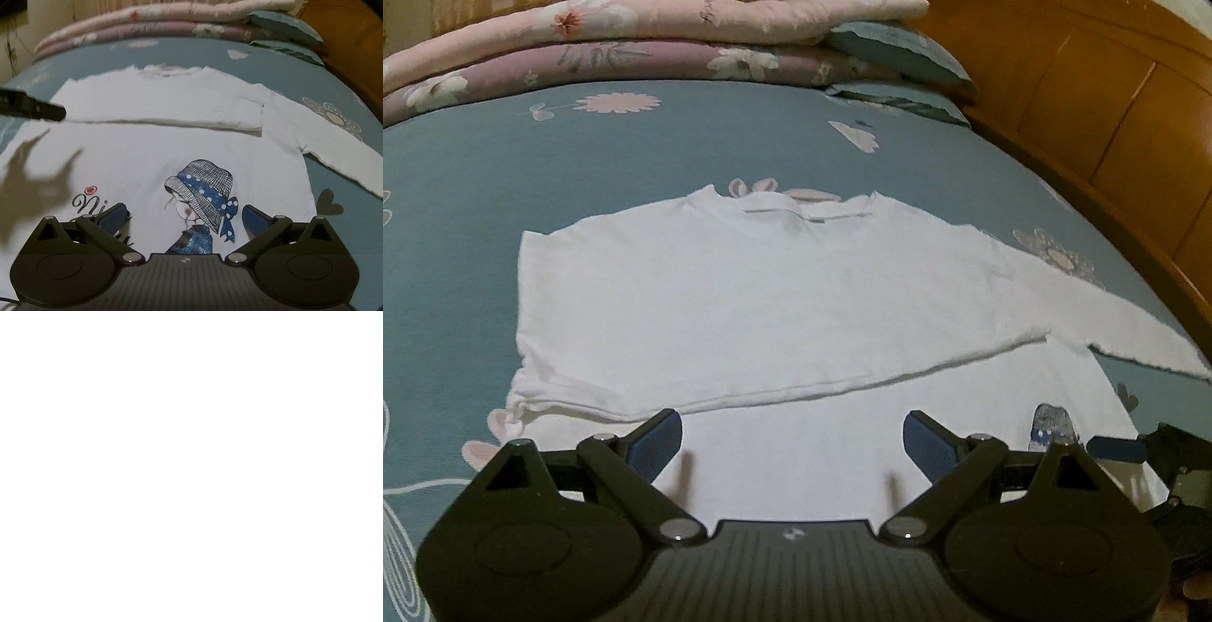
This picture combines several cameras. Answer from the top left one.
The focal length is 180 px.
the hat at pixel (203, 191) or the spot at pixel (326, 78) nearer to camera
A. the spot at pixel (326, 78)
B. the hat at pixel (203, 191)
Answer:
B
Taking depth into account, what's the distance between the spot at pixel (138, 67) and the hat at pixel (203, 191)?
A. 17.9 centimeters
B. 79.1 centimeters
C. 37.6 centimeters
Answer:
C
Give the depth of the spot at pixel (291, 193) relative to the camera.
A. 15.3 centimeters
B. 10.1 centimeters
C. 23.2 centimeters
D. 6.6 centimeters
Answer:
A
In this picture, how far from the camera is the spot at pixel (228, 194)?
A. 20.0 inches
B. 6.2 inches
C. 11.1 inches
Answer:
B
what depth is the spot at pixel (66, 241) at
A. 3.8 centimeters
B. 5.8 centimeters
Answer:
B
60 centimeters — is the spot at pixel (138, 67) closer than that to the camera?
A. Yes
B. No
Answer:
A
